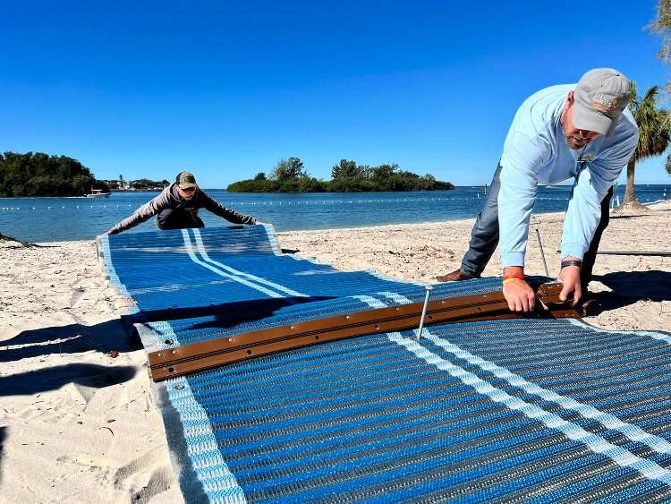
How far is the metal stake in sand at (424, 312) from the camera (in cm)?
237.5
